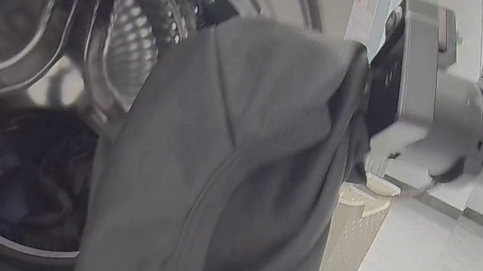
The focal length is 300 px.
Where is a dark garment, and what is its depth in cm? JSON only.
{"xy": [225, 166], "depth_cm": 12.3}
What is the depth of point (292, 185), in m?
0.130
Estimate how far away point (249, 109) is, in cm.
12.5
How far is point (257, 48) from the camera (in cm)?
13.2
